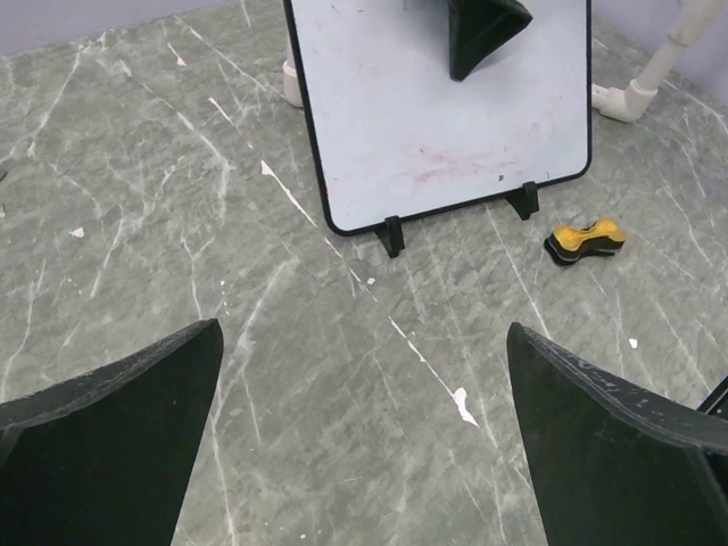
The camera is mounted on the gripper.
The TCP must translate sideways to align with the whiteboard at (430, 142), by 4.6 cm right.
